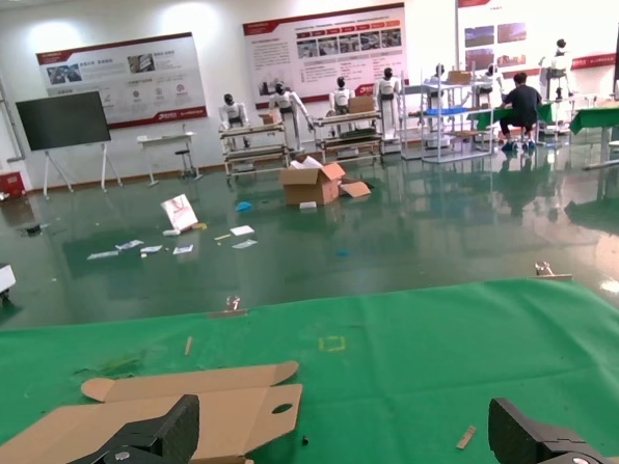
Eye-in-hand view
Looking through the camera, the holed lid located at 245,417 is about 1.5 feet away.
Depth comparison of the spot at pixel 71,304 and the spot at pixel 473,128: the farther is the spot at pixel 473,128.
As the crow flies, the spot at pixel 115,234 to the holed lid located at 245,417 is 14.8 feet.
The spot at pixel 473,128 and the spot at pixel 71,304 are 18.9 feet apart.
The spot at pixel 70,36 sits 20.8 feet from the camera.
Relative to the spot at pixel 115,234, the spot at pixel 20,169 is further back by 7.1 feet.
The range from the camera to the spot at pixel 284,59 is 22.0 feet.
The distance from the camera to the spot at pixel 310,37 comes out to 21.8 feet.
